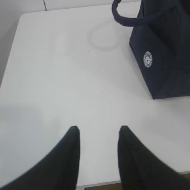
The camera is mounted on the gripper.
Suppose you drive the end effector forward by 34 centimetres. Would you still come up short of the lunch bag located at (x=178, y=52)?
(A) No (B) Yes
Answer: A
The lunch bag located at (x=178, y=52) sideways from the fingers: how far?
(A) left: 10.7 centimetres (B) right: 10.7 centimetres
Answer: B
